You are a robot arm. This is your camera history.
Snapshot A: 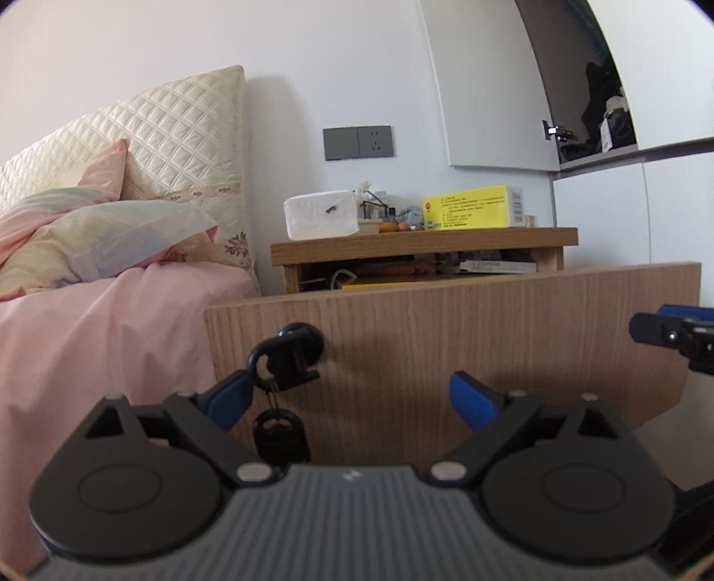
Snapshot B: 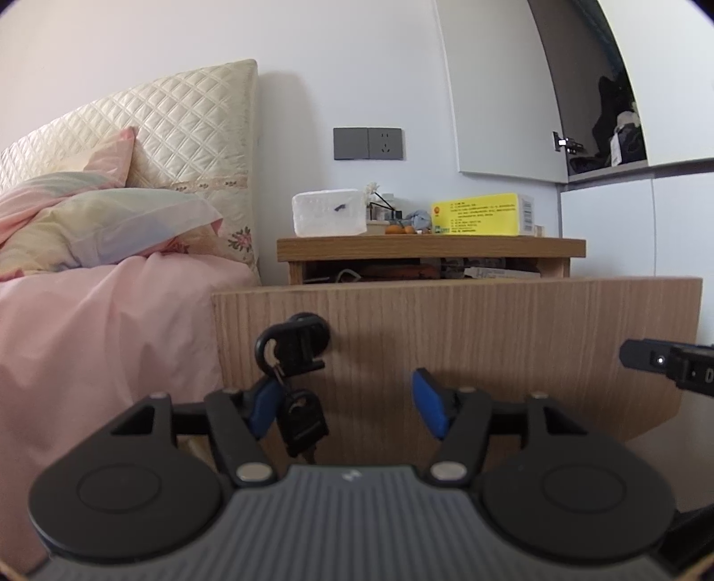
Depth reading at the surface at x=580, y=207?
70.4 cm.

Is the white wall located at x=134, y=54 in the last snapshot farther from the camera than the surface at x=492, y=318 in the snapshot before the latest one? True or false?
True.

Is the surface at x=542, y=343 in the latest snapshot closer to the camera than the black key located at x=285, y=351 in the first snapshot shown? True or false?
False.

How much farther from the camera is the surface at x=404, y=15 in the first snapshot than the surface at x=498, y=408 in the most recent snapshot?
59.6 cm.

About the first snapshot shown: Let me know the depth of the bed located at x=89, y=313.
19.3 cm.

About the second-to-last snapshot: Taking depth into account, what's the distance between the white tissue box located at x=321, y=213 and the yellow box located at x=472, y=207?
19.5 cm.

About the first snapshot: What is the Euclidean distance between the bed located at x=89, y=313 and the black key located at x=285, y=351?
18.5 cm.

